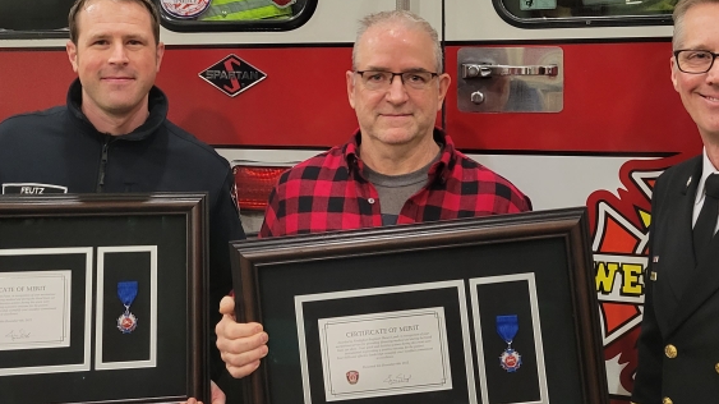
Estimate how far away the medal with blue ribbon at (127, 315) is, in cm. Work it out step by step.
Endpoints: (127, 280), (127, 334)
Real span ≈ 11.7 cm
Apparent span = 334 - 280 = 54 px
Focal length ≈ 890 px
Distance = focal length × real span / apparent span = 890 × 11.7 / 54 = 192.8 cm
